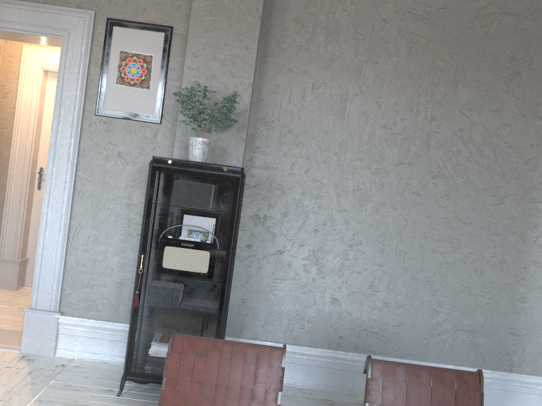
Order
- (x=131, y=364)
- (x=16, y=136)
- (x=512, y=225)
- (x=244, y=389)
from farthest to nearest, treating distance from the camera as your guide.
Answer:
1. (x=16, y=136)
2. (x=512, y=225)
3. (x=131, y=364)
4. (x=244, y=389)

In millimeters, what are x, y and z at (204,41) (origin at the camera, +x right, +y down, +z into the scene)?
(-436, -1064, 4100)

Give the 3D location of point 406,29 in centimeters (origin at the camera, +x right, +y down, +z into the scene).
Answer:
(94, -120, 431)

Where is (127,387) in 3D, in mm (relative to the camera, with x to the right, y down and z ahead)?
(-903, 1161, 3924)

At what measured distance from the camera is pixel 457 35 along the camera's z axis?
4315 mm

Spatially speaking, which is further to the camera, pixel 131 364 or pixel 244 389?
pixel 131 364

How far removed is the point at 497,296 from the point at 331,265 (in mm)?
1193

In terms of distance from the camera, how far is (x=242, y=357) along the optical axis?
2.64 metres

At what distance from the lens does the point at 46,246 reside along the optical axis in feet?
14.2

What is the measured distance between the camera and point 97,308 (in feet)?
14.3

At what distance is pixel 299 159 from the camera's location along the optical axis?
14.2 feet

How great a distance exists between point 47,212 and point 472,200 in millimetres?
2962

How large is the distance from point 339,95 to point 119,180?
164 centimetres

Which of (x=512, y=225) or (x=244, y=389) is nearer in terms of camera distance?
(x=244, y=389)

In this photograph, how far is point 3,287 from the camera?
612 cm

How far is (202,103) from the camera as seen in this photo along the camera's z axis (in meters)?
3.97

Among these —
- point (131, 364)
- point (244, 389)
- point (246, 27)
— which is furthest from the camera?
point (246, 27)

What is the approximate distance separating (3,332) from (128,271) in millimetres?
1173

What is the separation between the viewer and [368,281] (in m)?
4.38

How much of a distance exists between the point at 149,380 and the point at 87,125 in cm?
178

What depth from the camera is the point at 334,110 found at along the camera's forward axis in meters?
4.33

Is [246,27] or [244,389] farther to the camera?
[246,27]

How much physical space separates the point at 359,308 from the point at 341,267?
0.32 metres
